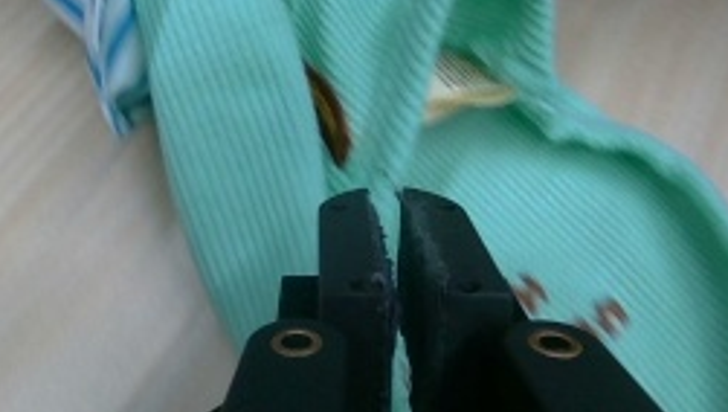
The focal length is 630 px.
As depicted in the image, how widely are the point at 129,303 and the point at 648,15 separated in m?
0.178

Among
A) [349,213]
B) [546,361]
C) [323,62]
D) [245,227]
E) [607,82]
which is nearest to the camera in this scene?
[546,361]

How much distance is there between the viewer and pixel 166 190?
168mm

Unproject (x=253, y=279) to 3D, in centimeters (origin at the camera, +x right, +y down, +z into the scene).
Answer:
(-2.3, 1.5, 13.0)

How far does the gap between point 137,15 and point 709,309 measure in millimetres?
159

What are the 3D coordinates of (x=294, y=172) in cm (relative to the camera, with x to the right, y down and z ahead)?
(-1.5, -0.7, 13.2)

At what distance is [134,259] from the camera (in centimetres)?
15.9

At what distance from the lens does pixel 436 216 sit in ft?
0.320

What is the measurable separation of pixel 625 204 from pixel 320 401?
13.5 cm

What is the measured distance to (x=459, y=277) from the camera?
8.0 cm

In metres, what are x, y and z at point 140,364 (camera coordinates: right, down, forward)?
(-0.054, 0.038, 0.149)

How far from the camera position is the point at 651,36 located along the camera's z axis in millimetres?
201

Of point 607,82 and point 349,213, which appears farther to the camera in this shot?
point 607,82

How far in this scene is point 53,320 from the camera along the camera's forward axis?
15.1 cm

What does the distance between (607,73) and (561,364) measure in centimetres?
14.6

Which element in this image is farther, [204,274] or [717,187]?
[717,187]

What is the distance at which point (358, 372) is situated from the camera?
0.255 feet

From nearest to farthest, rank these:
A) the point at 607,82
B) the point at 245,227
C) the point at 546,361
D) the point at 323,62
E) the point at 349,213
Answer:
the point at 546,361
the point at 349,213
the point at 245,227
the point at 323,62
the point at 607,82

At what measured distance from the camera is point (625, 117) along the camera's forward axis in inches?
7.38

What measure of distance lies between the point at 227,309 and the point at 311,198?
0.029 metres

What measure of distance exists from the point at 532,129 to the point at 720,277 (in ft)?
0.199

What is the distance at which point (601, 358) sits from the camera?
7.1cm
